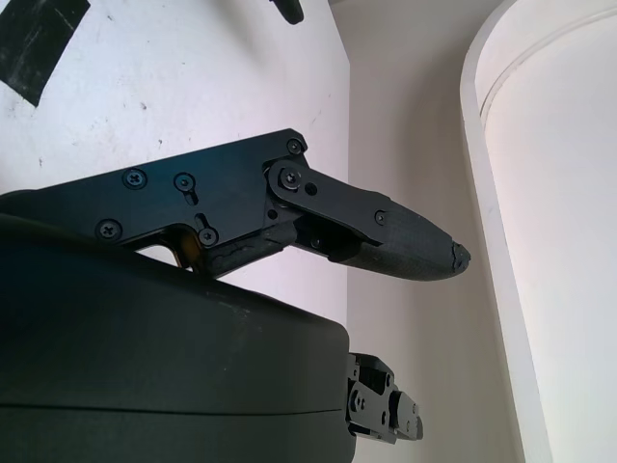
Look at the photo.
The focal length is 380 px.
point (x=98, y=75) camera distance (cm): 22.9
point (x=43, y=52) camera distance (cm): 19.7
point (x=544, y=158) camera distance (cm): 91.0
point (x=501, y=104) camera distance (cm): 104.8
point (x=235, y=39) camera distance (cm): 40.5
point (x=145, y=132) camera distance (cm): 26.2
